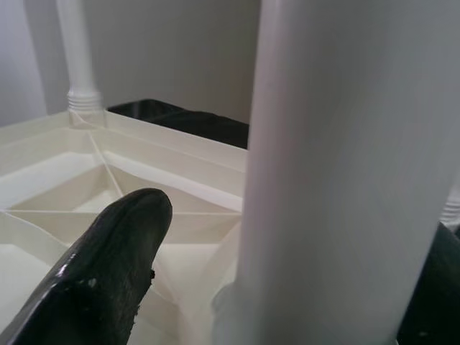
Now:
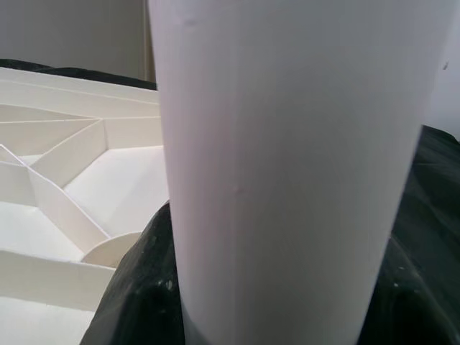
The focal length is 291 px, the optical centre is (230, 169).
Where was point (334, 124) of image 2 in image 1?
out of view
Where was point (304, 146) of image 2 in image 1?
out of view
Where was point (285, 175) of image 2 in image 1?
out of view
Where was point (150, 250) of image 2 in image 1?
on the gripper
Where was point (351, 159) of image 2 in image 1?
out of view
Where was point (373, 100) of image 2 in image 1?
out of view
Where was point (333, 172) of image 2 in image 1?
out of view
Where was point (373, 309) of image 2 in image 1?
out of view
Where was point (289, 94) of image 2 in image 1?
out of view
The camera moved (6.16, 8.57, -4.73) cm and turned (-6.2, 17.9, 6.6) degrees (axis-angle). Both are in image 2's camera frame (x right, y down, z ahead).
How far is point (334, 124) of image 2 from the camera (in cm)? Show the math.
In image 1: out of view, so can't triangulate
Estimated depth ≈ 4.6 cm
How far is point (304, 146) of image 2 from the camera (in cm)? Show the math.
In image 1: out of view, so can't triangulate
Estimated depth ≈ 4.7 cm
